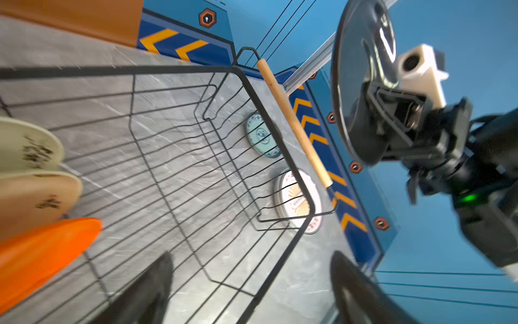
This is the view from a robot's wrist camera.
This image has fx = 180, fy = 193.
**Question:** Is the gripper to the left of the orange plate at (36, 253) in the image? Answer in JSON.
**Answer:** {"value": false}

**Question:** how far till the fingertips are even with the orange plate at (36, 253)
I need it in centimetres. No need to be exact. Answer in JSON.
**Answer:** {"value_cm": 6}

